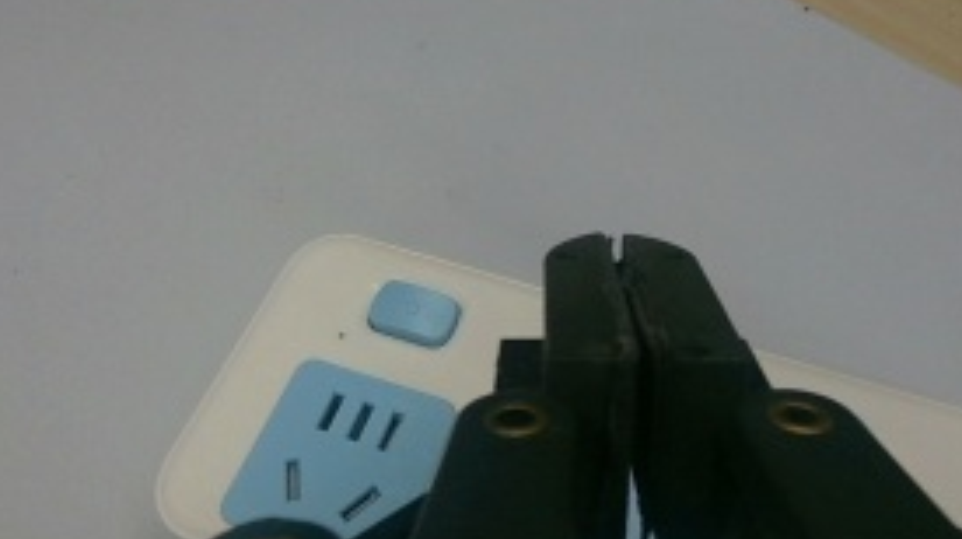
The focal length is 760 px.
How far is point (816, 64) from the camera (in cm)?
25.6
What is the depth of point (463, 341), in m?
0.16
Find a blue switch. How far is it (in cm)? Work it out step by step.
Position in the image: (414, 309)
Edges: (375, 300), (455, 327)
Span in the image = sqrt((455 - 375)^2 + (327 - 300)^2) = 84 px
Actual span: about 1.8 cm
Depth = focal length * actual span / span in the image = 760 * 1.8 / 84 = 16.3 cm
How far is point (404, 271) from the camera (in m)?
0.17
